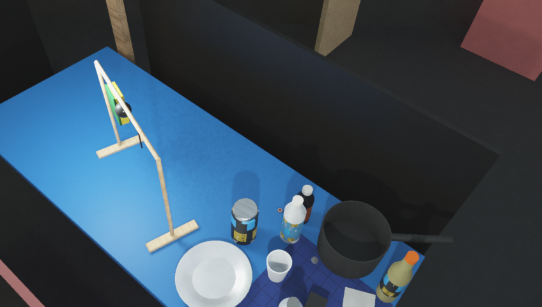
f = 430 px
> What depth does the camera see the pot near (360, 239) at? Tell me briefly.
1.35 metres from the camera.
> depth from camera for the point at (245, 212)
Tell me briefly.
1.21 metres.
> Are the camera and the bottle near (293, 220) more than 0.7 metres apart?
yes
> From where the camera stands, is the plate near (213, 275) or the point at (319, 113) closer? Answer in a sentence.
The nearer one is the plate near (213, 275).
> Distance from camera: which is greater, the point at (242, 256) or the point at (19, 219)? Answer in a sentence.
The point at (19, 219) is further.
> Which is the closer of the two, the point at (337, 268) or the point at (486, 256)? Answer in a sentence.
The point at (337, 268) is nearer.
